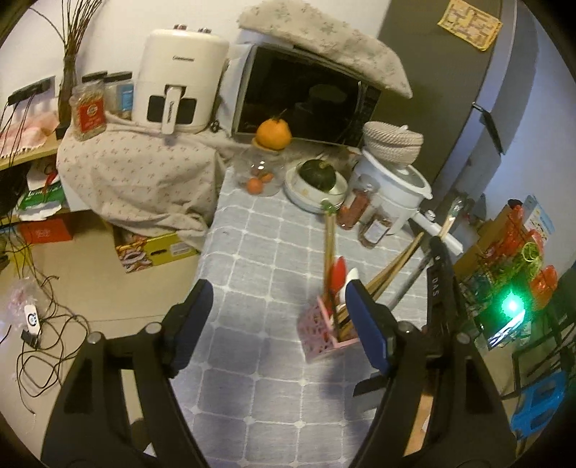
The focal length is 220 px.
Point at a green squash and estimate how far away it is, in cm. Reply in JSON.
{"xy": [316, 172], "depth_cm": 54.1}
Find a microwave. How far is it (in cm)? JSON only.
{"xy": [327, 104], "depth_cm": 55.5}
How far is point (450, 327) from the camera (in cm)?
11.9
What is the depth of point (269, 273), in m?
0.403
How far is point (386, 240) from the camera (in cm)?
58.3
